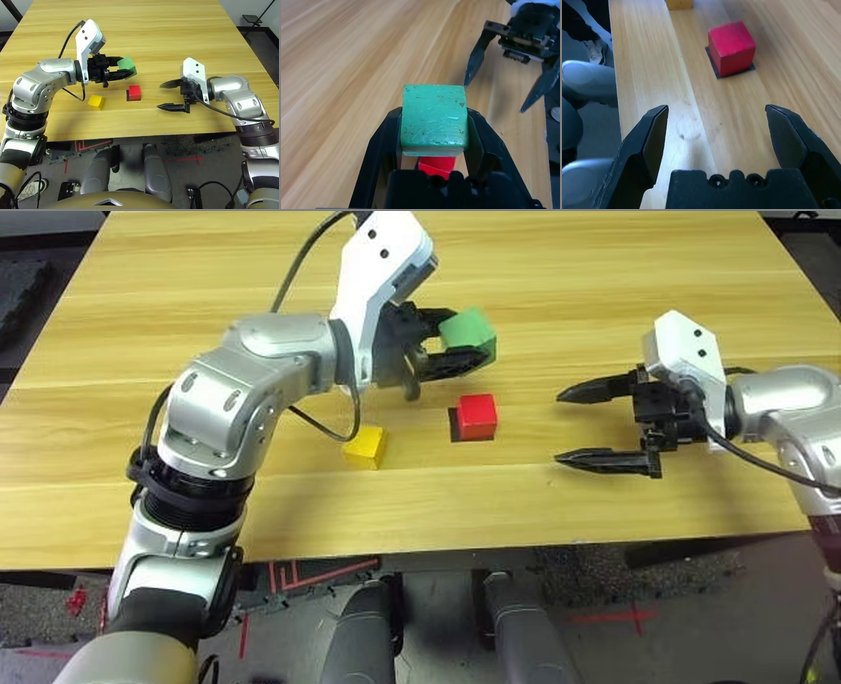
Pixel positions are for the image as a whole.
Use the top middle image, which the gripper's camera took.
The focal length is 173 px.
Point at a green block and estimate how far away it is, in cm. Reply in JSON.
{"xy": [433, 119], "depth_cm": 10.2}
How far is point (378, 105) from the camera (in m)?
0.286
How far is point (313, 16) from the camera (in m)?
0.464
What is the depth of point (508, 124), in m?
0.266
